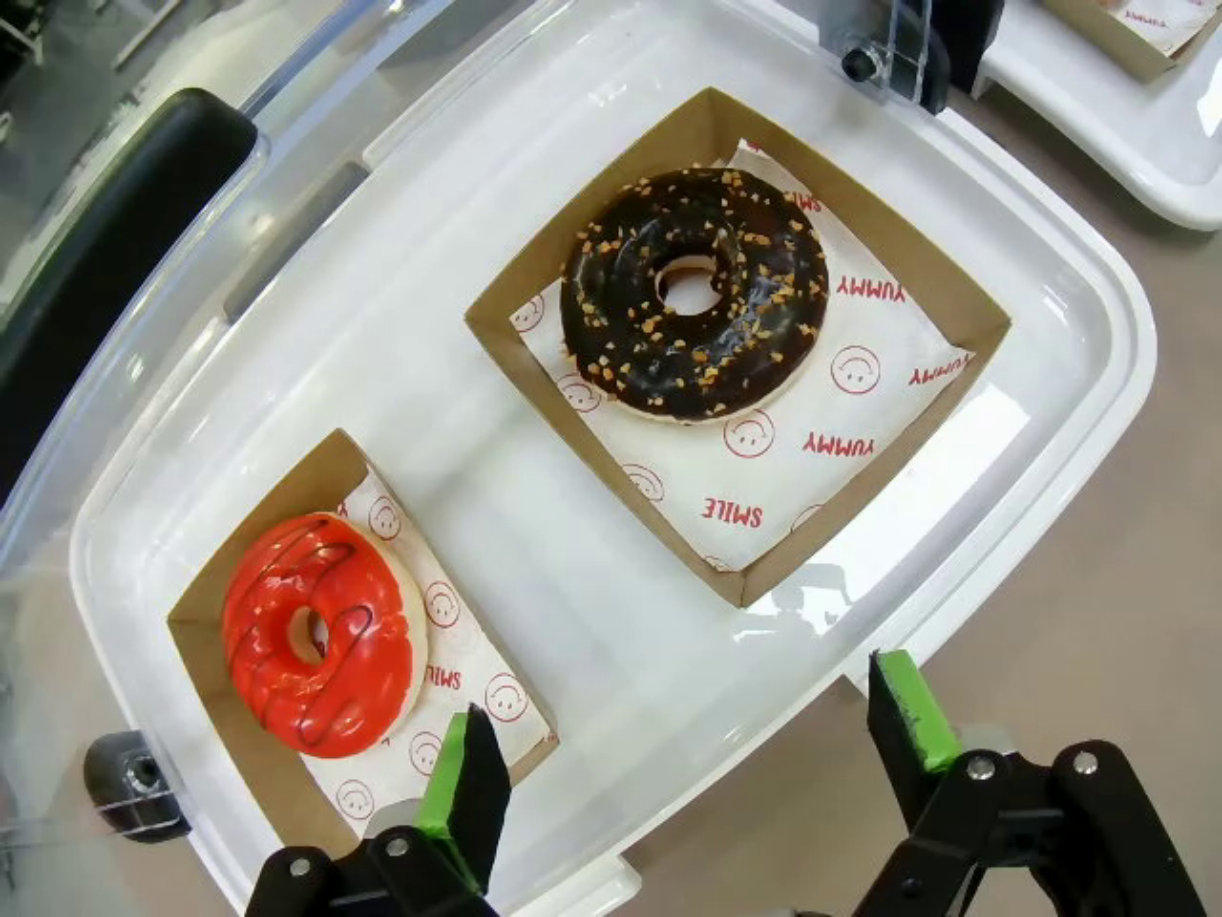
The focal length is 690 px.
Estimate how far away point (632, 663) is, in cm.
23.8
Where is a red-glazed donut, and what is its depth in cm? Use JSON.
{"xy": [333, 705], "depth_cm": 23.5}
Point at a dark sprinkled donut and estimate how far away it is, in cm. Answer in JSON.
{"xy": [684, 367], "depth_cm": 21.8}
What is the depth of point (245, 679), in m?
0.244
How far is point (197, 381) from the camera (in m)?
0.299
